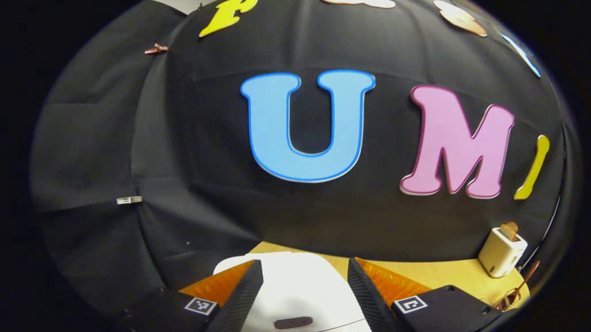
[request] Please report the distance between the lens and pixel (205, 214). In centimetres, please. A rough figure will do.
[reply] About 65 centimetres
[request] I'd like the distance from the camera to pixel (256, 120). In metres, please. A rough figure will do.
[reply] About 0.47 metres
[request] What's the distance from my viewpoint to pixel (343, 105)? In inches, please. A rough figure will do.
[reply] About 16 inches
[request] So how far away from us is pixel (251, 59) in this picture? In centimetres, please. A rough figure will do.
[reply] About 44 centimetres
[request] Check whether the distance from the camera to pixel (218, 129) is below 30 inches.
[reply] Yes
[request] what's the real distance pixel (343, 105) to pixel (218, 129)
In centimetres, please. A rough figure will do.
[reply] About 37 centimetres
